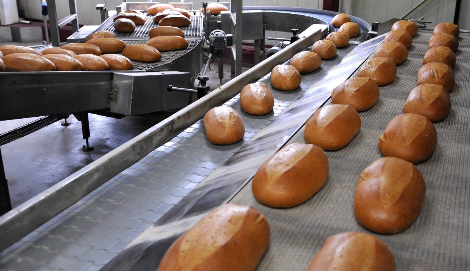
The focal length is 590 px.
I want to know how far the bread roll at (291, 176) is from the camera. (in metres) Answer in JSON.
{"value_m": 1.41}
Compute the depth of the spot at (424, 226) in camera coordinates. (in metres) Answer in JSON.
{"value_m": 1.32}
Camera distance of the spot at (305, 152)? (in metres) Answer in JSON.
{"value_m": 1.46}
Straight-line distance, the spot at (424, 226) to the bread roll at (291, 176)? (in metres) Answer in JSON.
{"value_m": 0.32}
How far does the spot at (232, 223) lie from the point of view of this shot? (in metres) Answer in JSON.
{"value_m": 1.23}
How far does the spot at (232, 223) sit from the spot at (305, 152)? (in metres) Answer in JSON.
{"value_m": 0.32}
Please tell me the depth of the spot at (217, 156) as seen from the camera. (in metres) Answer in JSON.
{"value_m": 1.70}
